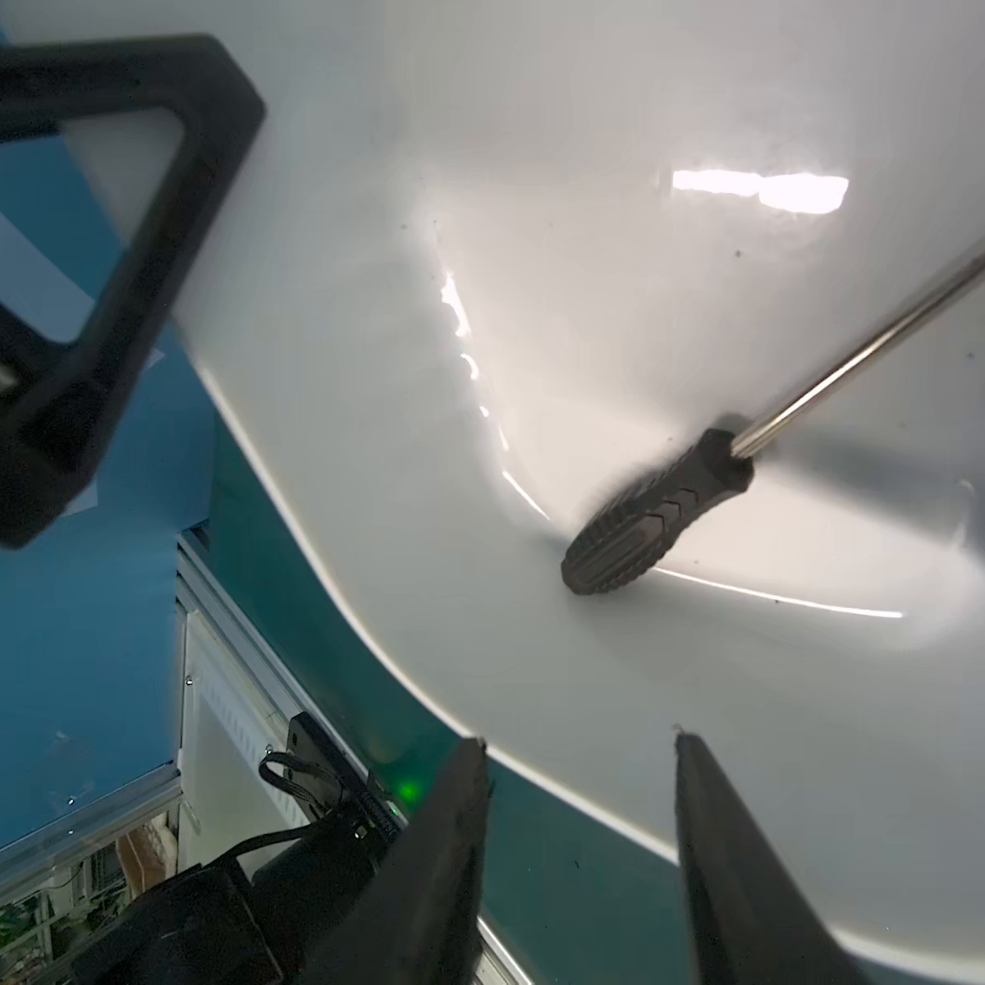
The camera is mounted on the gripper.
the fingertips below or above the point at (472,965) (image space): above
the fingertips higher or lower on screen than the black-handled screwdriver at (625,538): lower
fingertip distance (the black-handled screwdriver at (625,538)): 2.6 inches
